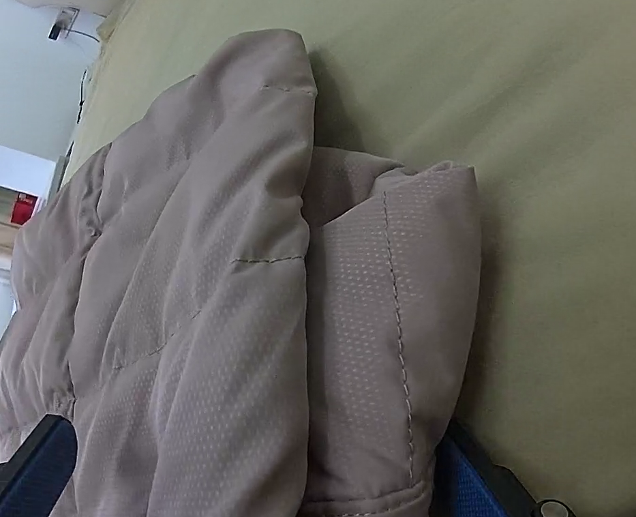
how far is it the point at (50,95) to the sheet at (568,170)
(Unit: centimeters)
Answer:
approximately 234.8 centimeters
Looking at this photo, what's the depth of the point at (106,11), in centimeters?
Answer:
approximately 140.9 centimeters
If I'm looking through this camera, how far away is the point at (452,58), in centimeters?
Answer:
approximately 11.2 centimeters
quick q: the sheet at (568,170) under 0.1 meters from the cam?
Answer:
yep
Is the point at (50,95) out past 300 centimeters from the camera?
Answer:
nope
